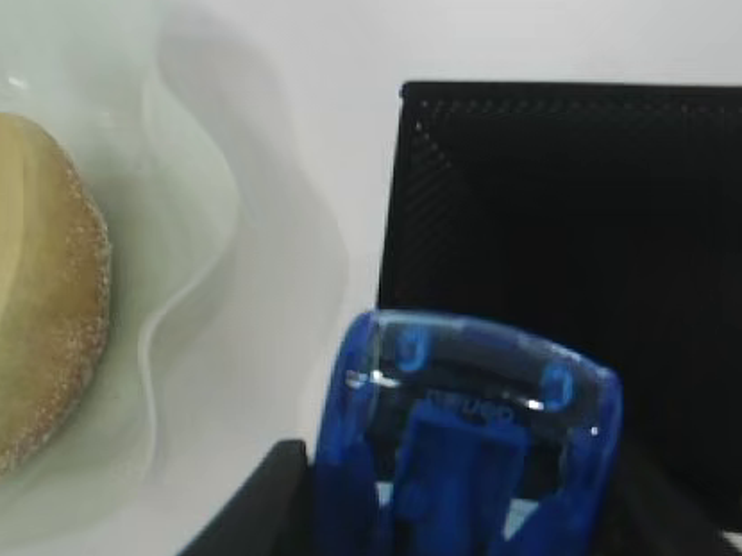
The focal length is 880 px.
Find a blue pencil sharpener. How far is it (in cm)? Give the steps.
Position in the image: (471, 433)
Edges: (316, 451), (594, 521)
Span in pixels = sqrt((594 - 316)^2 + (521 - 451)^2) = 287 px
Real span: about 3.5 cm
Depth = focal length * real span / span in pixels = 880 * 3.5 / 287 = 10.7 cm
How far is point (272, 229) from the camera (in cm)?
28.1
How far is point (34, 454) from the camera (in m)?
0.269
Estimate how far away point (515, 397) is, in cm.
10.5
